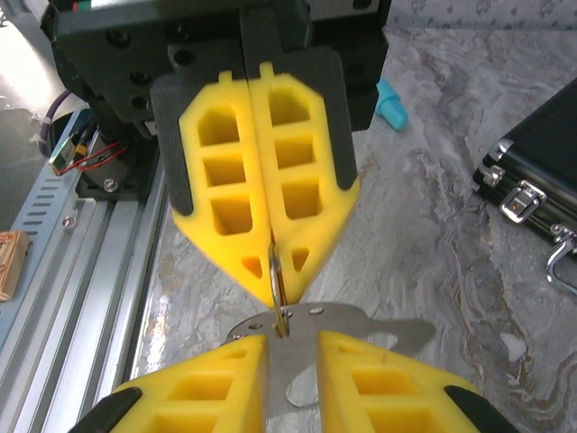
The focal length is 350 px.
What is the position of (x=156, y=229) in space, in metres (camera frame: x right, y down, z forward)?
(-0.126, 0.012, 0.332)

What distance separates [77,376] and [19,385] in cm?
3.8

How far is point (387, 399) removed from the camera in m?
0.060

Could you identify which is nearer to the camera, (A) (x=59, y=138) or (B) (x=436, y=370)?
(B) (x=436, y=370)

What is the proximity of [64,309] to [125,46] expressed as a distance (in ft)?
0.840

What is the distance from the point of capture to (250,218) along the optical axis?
101mm

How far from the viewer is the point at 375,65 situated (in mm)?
130

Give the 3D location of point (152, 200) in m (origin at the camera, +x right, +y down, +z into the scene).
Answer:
(-0.135, -0.016, 0.348)

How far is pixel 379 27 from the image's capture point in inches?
4.87

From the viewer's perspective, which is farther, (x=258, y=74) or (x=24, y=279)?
(x=24, y=279)

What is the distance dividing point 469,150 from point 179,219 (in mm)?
405

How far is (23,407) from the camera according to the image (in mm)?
239

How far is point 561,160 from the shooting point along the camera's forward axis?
310 mm

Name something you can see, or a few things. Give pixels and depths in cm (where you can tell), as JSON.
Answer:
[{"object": "black case", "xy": [541, 162], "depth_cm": 30.8}, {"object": "flat steel key", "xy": [278, 301], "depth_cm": 9.1}, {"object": "thin steel keyring", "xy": [274, 271]}]

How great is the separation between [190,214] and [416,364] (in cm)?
6.4

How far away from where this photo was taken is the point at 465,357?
26.8cm

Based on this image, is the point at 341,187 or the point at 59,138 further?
the point at 59,138

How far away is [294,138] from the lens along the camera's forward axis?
9.3cm
